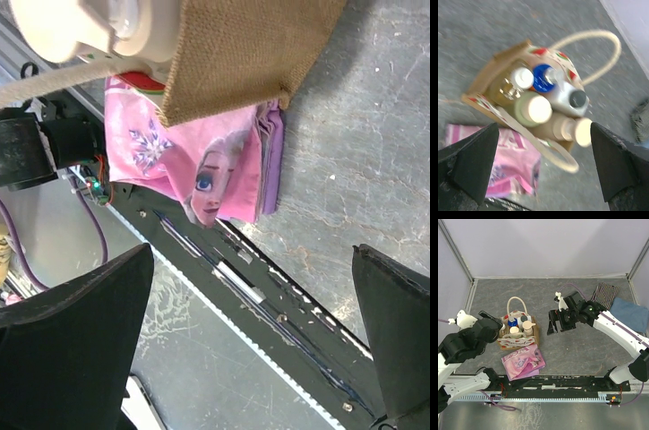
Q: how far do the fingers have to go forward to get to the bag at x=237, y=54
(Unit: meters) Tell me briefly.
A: 0.130 meters forward.
